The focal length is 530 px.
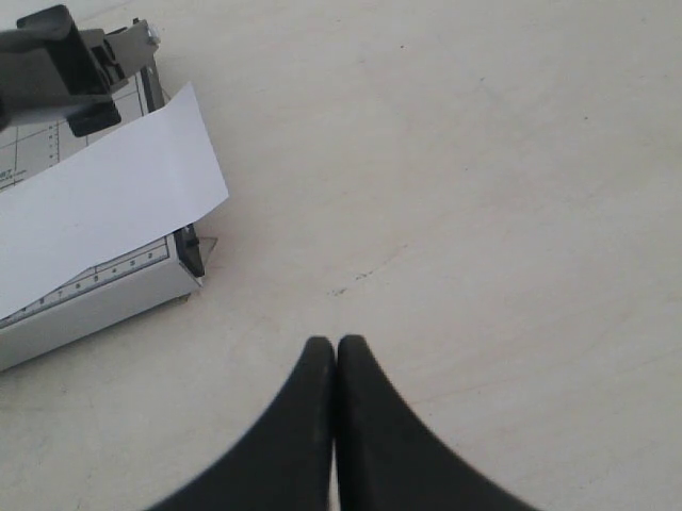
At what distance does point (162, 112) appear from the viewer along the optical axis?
34.1 cm

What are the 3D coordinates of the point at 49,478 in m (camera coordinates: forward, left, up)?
(0.261, 0.141, -0.124)

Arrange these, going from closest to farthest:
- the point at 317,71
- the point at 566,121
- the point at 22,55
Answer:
the point at 22,55, the point at 566,121, the point at 317,71

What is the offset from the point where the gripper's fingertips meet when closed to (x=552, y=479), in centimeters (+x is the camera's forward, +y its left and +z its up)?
(9.4, -8.7, -6.8)

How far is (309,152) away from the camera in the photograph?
0.349 metres

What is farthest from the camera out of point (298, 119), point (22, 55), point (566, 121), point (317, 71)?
point (317, 71)

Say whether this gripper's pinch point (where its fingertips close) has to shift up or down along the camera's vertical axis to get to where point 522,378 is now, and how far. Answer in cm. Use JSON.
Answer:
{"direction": "down", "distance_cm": 3.5}

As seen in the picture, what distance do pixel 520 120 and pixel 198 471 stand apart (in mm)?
263

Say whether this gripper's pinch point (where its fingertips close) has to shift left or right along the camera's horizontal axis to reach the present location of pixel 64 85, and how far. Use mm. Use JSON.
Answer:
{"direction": "left", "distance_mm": 102}

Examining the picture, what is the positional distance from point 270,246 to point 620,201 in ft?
0.633

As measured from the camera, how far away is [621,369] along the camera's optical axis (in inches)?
9.15

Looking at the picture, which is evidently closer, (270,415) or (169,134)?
(270,415)

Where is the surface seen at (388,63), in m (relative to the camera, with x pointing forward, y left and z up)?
(0.382, -0.038, 0.118)

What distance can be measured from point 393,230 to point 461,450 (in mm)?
120

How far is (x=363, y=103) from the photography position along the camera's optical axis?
14.33 inches

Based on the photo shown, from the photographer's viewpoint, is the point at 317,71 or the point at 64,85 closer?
the point at 64,85

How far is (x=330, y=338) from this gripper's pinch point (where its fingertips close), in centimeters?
15.2

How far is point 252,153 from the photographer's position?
1.181 ft

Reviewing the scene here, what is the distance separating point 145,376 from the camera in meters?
0.281

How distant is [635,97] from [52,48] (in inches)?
12.10

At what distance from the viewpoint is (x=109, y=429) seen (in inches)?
10.59

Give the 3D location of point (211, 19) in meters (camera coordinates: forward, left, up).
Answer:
(0.468, 0.110, 0.182)

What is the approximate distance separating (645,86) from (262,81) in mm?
257

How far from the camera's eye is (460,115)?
33.8cm

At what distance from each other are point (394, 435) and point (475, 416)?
0.569ft

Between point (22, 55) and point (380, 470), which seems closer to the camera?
point (380, 470)

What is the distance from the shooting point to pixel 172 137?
1.068ft
